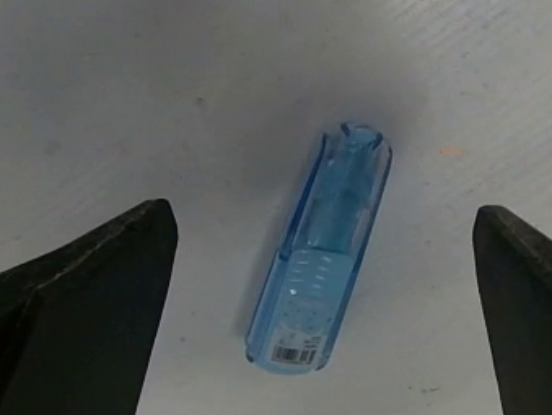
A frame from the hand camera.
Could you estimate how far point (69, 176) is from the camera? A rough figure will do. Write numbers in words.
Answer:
One hundred seventy-eight millimetres
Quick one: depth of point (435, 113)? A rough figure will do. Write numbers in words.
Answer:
One hundred seventy-three millimetres
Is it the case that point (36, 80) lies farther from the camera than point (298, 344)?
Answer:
No
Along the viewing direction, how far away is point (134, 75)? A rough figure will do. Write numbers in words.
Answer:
One hundred sixty-four millimetres
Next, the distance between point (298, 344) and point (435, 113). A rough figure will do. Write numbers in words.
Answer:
Eighty-one millimetres
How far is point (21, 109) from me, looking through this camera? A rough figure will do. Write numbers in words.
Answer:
One hundred sixty-seven millimetres
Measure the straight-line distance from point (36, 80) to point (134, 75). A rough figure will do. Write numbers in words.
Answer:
Twenty-four millimetres
